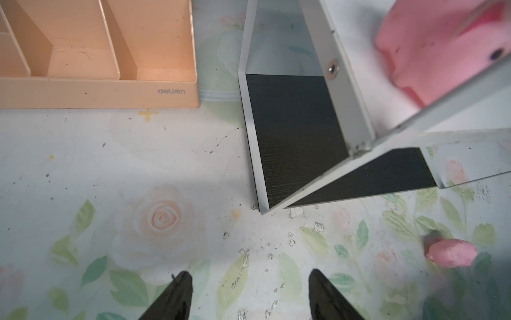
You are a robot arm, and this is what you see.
**which direction should the robot hand go, and how much, to face the peach file organizer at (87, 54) straight on
(in centimetres) Round it.**
Move 19 centimetres to the left and 11 centimetres up to align with the peach file organizer.

**which direction should the robot hand go, and how much, to face the pink pig at (437, 51) straight on
(in centimetres) Round it.**
Move 6 centimetres to the right and 9 centimetres up to align with the pink pig at (437, 51).

**how far till the fingertips are even with the peach file organizer
(in centimetres) Round it.**
Close to 18 centimetres.

